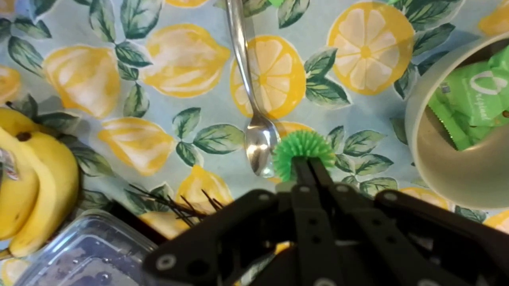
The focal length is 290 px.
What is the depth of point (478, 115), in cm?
24.3
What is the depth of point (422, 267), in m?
0.075
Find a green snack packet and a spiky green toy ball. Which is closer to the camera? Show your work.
Green snack packet: at (469, 102), depth ~ 23.9 cm
Spiky green toy ball: at (303, 143), depth ~ 17.3 cm
Comparison: 17.3 < 23.9
Closer to the camera: spiky green toy ball
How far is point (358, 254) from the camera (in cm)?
9.1
